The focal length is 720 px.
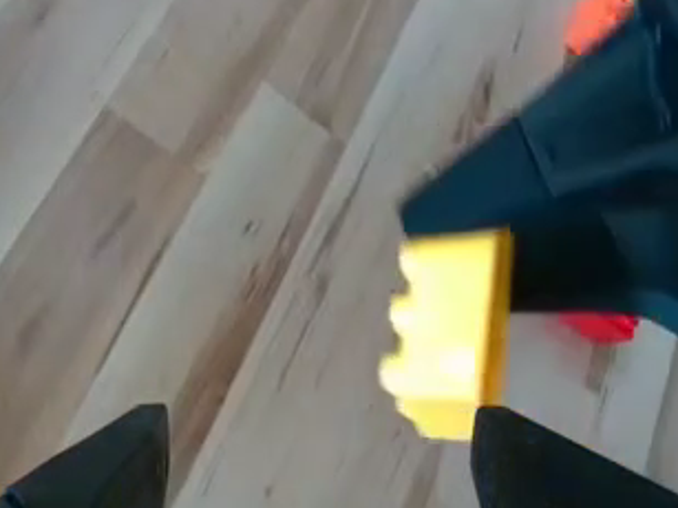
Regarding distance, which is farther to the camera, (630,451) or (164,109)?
(630,451)

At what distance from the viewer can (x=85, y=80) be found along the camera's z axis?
0.244 meters

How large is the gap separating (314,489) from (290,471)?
1.3 centimetres

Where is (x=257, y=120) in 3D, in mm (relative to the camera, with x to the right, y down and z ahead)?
(-32, -51, 280)

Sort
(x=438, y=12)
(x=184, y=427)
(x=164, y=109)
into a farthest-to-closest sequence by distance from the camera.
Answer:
(x=438, y=12) → (x=164, y=109) → (x=184, y=427)

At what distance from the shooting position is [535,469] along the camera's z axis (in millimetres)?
89

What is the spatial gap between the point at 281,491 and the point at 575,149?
155 millimetres

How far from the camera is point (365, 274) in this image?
29.4 cm

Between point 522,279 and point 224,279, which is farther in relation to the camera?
point 224,279

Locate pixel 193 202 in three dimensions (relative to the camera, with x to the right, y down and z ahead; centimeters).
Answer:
(-5.3, -1.8, 25.7)

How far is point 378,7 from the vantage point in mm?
327

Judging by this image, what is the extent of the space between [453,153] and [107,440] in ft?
0.888

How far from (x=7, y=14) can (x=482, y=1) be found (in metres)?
0.226

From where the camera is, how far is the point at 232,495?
243mm

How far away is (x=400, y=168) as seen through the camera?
0.315 m

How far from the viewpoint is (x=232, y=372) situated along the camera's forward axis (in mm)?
252

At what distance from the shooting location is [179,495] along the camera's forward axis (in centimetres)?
23.2

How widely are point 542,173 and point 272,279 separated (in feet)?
0.403

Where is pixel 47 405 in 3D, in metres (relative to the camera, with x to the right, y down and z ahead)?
(-0.092, 0.048, 0.215)

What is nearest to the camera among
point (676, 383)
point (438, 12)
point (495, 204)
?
point (495, 204)

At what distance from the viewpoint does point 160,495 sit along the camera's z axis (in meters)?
0.093

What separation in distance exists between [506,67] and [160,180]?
195 millimetres

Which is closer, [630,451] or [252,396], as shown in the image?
[252,396]
